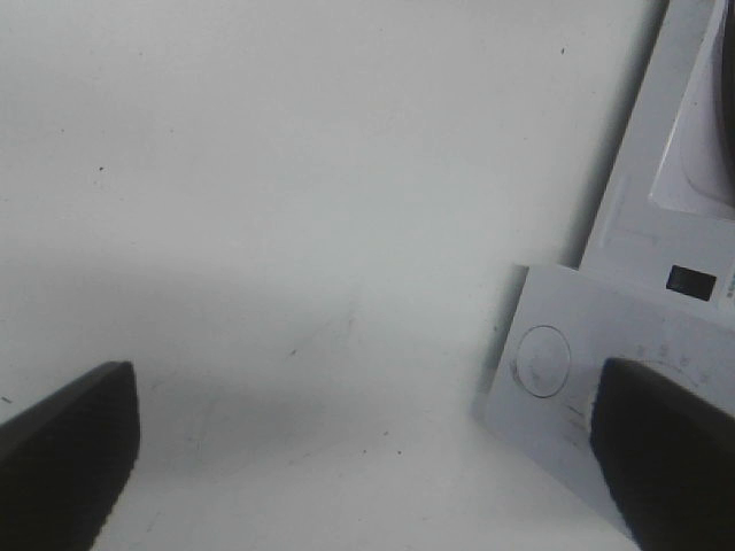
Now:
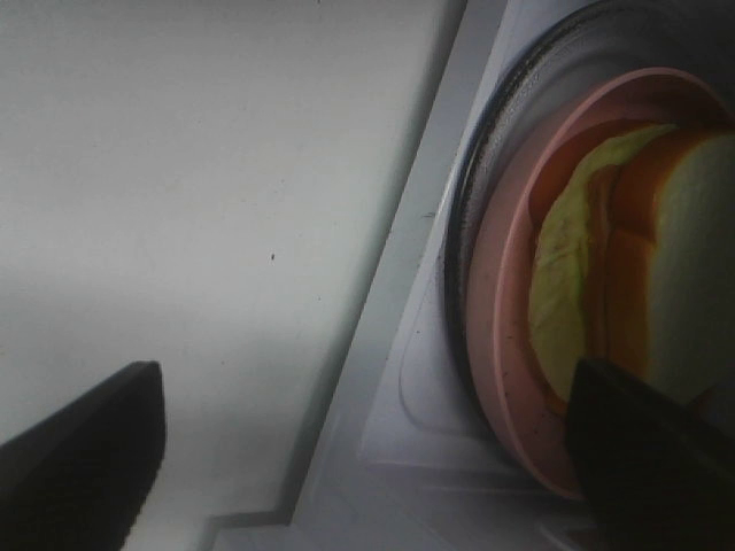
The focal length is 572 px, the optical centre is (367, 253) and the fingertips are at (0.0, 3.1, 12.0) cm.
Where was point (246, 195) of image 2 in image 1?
out of view
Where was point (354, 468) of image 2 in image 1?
[646, 208]
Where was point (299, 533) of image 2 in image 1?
[595, 270]
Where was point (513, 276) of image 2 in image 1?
out of view
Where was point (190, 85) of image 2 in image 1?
out of view
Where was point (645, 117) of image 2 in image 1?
out of view
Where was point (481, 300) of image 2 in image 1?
out of view
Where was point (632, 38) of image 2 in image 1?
out of view
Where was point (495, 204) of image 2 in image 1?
out of view
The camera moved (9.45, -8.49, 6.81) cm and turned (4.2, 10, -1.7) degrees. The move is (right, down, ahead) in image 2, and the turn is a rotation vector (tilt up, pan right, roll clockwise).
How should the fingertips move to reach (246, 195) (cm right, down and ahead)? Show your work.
In image 1: out of view, so can't triangulate
Depth by eye ~ 25.2 cm
Right of the camera = (x - centre x) * depth / focal length = (246 - 367) * 25.2 / 572 = -5.3 cm
Down from the camera = (y - centre y) * depth / focal length = (195 - 253) * 25.2 / 572 = -2.6 cm
From the fingertips = (right, down, depth) - fingertips = (-5.3, -2.6, 25.2) - (0.0, 3.1, 12.0) = (-5.3, -5.7, 13.2) cm
Would the fingertips close on that exact spot? no
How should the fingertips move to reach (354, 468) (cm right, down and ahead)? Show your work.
In image 1: (646, 208)
Lens distortion: small
Corrected for the turn = (646, 208) rotated by (-4.2, -10, 1.7) degrees = (531, 258)
Shift in y = 258 - 468 = -210 px
Pixels from centre = 258 - 253 = 5 px
Depth = (focal length * move down - pixels from centre * move ahead) / shift = (572 * (-8.49) - 5 * 6.81) / (-210) = (-4856.28 - 34.05) / (-210) = -4890.33 / (-210) = 23.3 cm
Right of the camera = (x - centre x) * depth / focal length = (354 - 367) * 23.3 / 572 = -0.5 cm
Down from the camera = (y - centre y) * depth / focal length = (468 - 253) * 23.3 / 572 = 8.8 cm
From the fingertips = (right, down, depth) - fingertips = (-0.5, 8.8, 23.3) - (0.0, 3.1, 12.0) = (-0.5, 5.7, 11.3) cm
Would the fingertips close on that exact spot? no
